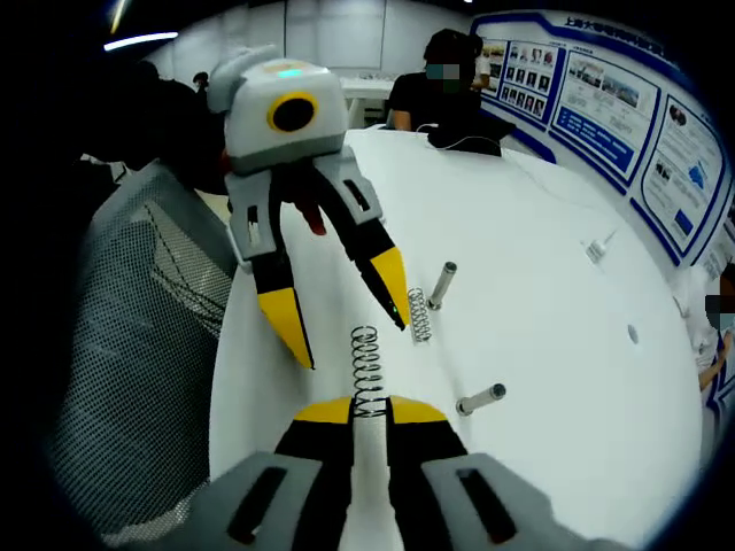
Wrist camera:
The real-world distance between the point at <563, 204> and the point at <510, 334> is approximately 469 millimeters.
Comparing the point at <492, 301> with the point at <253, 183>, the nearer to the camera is the point at <253, 183>.
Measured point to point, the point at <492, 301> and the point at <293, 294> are 214 millimeters apart.
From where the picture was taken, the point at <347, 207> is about 145 millimeters away.
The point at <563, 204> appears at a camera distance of 439 millimeters.
